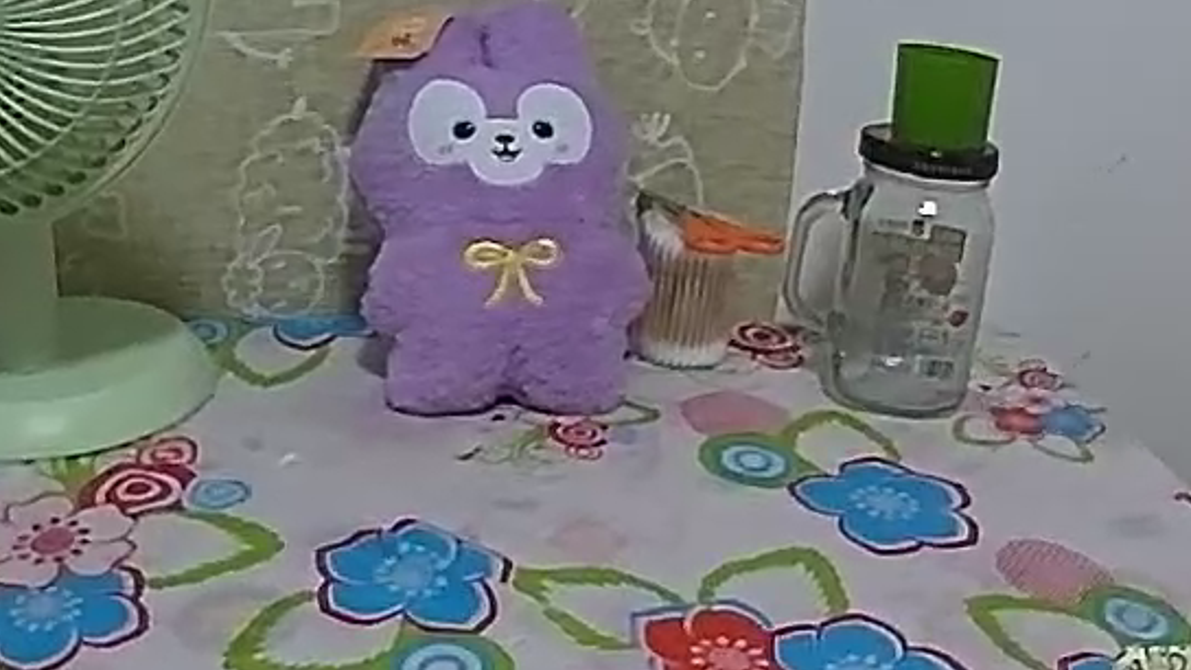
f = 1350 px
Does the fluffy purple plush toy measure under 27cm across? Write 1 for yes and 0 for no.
1
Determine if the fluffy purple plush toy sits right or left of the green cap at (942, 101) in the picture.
left
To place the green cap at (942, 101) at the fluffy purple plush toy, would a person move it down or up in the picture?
down
